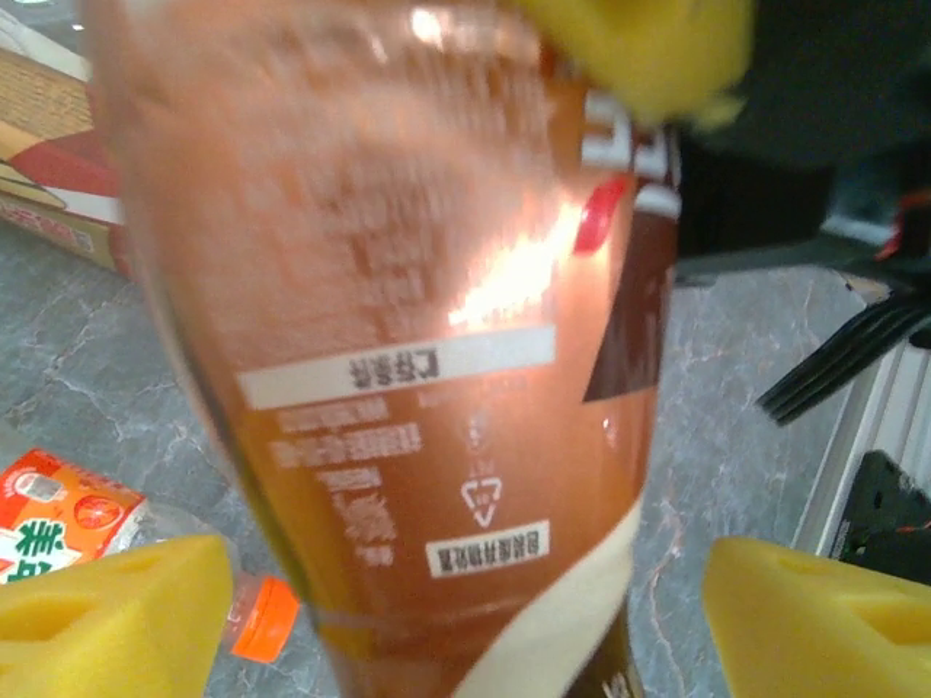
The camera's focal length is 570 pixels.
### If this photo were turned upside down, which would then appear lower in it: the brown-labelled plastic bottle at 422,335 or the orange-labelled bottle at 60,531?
The brown-labelled plastic bottle

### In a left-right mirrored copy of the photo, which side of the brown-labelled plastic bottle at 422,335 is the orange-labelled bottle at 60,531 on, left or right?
Right

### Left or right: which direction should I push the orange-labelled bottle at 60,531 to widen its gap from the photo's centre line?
Left

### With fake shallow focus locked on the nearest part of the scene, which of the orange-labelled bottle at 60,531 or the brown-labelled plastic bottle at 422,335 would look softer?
The orange-labelled bottle

